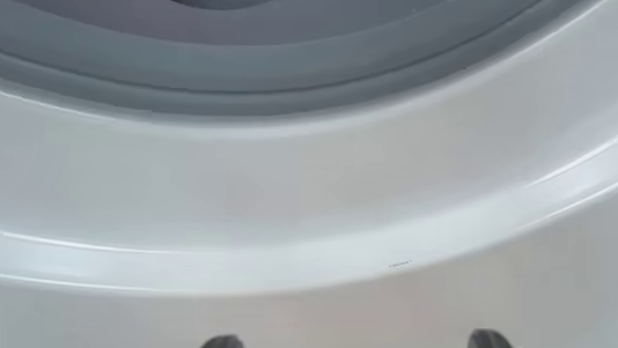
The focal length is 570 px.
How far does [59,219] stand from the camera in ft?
0.863

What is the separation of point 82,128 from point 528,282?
0.716 ft

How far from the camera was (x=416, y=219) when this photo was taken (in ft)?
0.864

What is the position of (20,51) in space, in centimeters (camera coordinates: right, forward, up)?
(-10.4, 22.8, 4.3)

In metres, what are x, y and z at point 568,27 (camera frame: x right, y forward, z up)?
(0.092, 0.204, 0.052)

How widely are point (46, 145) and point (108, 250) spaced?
0.187 feet

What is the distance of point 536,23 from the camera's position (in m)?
0.204

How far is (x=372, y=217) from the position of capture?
10.39 inches

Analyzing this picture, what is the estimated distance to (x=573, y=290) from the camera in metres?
0.285

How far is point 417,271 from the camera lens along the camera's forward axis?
276mm

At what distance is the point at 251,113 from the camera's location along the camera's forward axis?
239 millimetres

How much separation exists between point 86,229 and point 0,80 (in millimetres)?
70

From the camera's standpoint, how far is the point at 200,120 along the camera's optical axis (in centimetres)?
24.2

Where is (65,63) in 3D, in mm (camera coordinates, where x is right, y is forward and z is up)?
(-89, 231, 39)

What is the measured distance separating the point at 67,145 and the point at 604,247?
24.2cm

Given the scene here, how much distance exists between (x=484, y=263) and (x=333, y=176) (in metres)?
0.086

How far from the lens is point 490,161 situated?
0.246 meters

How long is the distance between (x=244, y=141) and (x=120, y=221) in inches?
2.67
